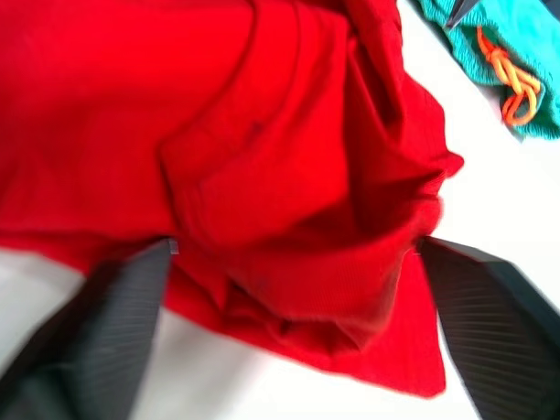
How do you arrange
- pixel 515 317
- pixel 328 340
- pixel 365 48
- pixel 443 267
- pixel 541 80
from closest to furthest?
pixel 515 317 → pixel 443 267 → pixel 328 340 → pixel 365 48 → pixel 541 80

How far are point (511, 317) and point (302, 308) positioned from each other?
0.169 ft

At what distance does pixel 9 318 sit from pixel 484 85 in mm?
385

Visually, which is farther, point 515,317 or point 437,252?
point 437,252

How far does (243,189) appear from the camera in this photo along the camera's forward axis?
10.9 cm

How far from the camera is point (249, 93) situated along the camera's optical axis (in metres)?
0.123

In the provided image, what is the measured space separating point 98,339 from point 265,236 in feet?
0.193

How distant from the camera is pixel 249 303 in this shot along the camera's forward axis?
11.0 cm

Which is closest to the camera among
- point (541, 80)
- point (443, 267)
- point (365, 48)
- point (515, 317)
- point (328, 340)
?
point (515, 317)

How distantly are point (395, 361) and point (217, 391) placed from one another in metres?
0.072

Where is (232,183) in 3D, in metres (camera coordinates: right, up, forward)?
(-0.014, 0.008, 0.107)

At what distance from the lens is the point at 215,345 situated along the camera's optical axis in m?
0.108

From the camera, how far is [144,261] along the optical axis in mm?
81

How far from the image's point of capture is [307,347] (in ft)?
0.388

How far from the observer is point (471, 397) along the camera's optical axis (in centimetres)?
7.8

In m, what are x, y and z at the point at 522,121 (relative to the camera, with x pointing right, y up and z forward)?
(0.219, 0.080, 0.321)

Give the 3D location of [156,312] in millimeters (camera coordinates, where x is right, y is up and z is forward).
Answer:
(-31, -26, 89)

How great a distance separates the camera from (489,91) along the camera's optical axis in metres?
0.334

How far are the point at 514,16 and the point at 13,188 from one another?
1.363 ft

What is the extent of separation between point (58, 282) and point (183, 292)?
3.2 centimetres

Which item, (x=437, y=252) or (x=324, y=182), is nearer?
(x=437, y=252)

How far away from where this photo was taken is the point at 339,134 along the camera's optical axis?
13.9 centimetres

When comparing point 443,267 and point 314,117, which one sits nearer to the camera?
point 443,267
